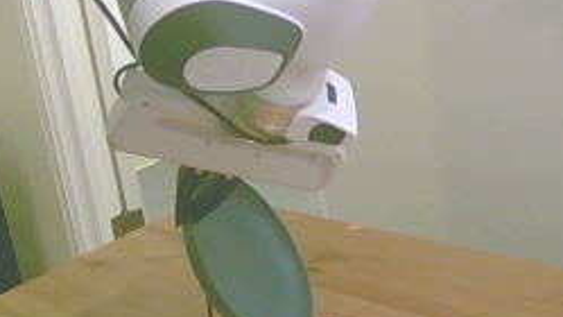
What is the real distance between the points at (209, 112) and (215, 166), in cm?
6.8
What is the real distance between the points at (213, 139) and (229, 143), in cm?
1.4
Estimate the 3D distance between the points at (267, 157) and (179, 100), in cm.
9.9
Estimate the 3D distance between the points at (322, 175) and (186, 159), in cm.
11.8
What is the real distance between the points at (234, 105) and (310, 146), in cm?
8.6
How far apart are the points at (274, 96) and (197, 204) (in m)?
0.190
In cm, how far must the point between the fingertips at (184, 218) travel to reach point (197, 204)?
3.7
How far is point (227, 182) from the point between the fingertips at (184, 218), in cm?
7.9
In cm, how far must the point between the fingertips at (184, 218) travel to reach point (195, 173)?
8.2
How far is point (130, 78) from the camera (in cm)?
69.5
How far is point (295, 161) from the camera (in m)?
0.765
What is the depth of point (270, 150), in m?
0.754
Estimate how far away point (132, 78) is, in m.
0.695
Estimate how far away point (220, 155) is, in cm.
74.9
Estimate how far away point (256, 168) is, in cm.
76.6
